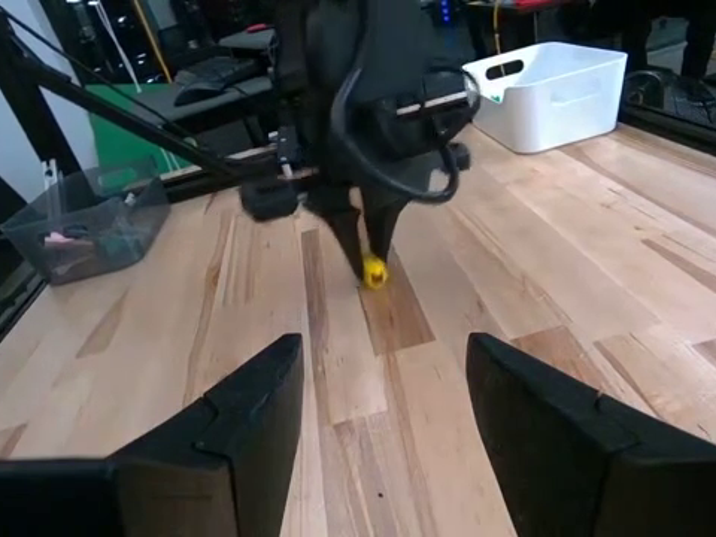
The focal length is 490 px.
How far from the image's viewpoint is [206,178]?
2.405ft

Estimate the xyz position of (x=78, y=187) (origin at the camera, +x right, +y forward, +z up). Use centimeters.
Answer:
(-39.0, 65.7, 11.3)

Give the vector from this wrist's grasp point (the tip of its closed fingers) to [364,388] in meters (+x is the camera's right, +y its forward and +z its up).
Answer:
(-0.003, 0.201, -0.059)

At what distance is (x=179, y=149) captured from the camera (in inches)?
27.36

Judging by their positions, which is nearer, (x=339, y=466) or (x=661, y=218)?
(x=339, y=466)

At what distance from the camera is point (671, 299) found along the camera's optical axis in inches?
12.46

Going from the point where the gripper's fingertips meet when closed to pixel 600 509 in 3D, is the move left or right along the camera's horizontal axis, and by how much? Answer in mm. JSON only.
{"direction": "right", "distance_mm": 23}

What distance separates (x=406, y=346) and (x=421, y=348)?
0.011 meters

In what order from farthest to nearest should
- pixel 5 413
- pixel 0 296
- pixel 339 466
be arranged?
pixel 0 296 > pixel 5 413 > pixel 339 466

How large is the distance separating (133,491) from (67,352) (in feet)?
1.537

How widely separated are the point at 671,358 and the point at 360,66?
0.783 feet

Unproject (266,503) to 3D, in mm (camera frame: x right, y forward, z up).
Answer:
(-14, 74, -37)

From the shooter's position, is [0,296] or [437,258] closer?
[437,258]

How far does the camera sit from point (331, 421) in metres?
0.292

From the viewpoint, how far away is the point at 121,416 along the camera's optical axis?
33.8 cm

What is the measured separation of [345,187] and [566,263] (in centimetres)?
18.0

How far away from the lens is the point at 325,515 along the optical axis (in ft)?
0.791

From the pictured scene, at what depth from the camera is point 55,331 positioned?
0.468 meters

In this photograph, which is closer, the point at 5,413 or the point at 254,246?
the point at 5,413

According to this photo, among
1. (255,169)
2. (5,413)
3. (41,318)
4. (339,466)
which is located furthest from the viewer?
(255,169)

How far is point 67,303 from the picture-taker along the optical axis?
20.37 inches

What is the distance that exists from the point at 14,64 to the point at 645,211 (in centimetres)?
74.1

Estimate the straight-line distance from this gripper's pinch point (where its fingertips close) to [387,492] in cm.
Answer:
16.5

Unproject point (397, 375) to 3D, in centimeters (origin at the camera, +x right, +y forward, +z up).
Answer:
(2.5, 31.3, -6.9)

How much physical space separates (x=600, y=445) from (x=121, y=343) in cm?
43.6

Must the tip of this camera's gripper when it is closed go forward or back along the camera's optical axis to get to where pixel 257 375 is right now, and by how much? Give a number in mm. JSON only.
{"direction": "back", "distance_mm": 27}

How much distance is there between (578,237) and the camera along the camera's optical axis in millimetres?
399
